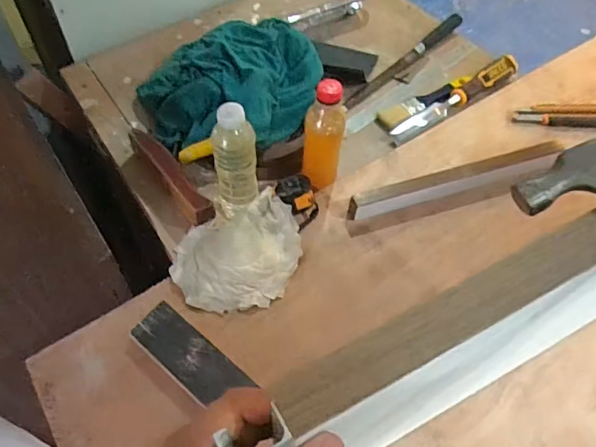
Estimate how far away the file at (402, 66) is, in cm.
89.3
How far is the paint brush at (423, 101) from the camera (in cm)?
82.2
